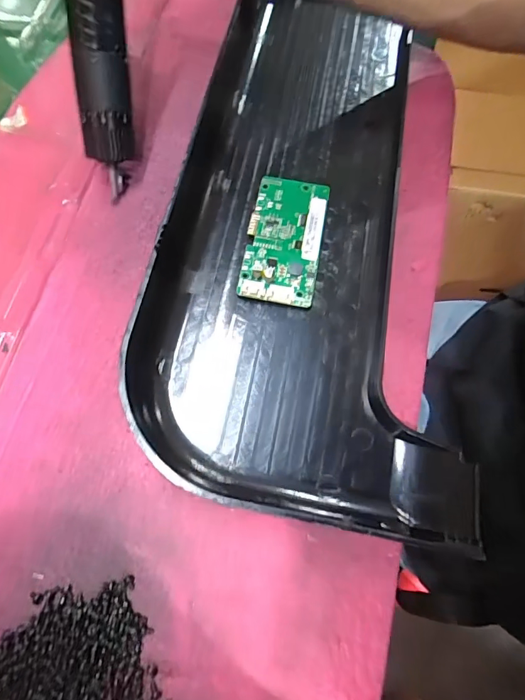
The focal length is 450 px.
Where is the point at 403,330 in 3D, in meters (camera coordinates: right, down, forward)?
(0.089, -0.014, 0.279)

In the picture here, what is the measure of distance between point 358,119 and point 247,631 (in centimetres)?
34.2

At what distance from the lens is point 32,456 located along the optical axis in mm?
251

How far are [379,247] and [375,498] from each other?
0.160m

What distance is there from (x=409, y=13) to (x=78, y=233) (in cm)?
27.2

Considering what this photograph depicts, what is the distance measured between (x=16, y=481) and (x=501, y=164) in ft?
4.619

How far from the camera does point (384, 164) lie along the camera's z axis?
32.1 centimetres

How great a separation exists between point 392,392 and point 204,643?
163mm

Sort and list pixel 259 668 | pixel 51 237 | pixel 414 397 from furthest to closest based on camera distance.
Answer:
1. pixel 51 237
2. pixel 414 397
3. pixel 259 668

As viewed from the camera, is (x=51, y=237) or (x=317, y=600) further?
(x=51, y=237)

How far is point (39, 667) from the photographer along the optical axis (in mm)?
215

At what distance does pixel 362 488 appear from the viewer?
0.247 metres

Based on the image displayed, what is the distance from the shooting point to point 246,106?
1.089 ft

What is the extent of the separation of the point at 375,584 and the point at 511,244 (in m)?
0.636

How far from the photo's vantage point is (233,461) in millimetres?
250

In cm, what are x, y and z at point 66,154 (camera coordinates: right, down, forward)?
(-14.0, -14.4, 31.1)

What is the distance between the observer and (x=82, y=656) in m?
0.218

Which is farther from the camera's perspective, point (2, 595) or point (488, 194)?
point (488, 194)

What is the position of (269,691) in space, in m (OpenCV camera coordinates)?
(0.004, 0.157, 0.221)

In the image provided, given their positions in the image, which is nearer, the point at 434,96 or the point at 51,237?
the point at 51,237

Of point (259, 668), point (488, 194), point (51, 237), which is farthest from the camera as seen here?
point (488, 194)

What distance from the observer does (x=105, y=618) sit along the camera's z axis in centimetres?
22.4

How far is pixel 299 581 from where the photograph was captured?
0.770 ft
